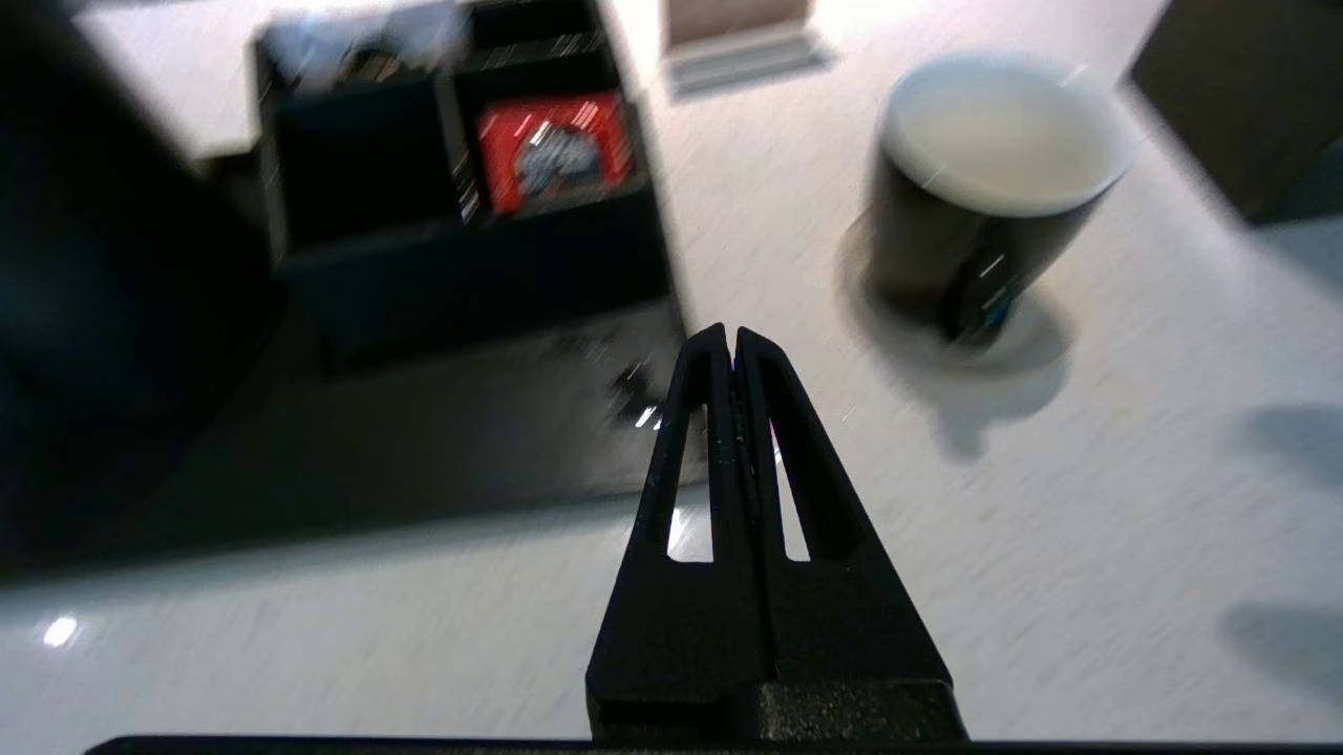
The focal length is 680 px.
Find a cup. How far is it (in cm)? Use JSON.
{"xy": [1004, 153], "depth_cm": 27.8}
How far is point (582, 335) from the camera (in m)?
0.324
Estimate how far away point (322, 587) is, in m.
0.267
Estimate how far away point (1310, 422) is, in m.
0.299
